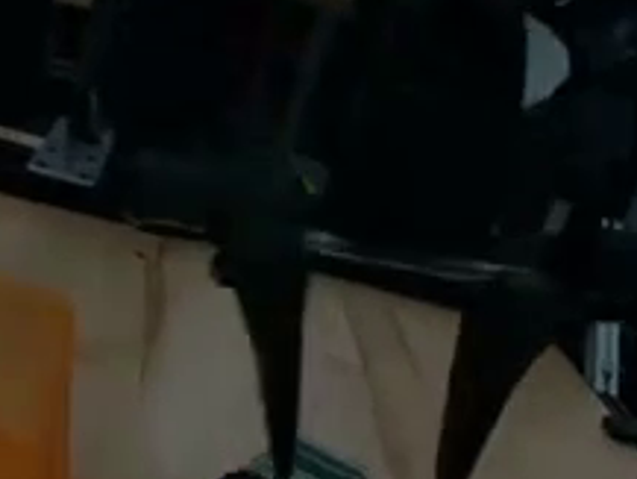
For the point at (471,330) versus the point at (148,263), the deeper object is the point at (148,263).
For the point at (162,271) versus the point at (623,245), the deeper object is the point at (162,271).
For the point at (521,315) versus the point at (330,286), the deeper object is the point at (330,286).
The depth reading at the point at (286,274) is 31 centimetres.
